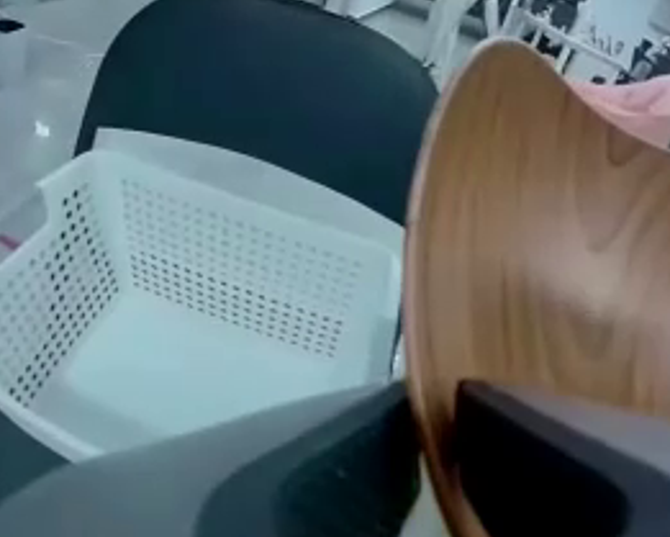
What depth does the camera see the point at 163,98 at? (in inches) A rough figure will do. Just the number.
17
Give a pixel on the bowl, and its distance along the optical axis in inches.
627,278, 7 inches
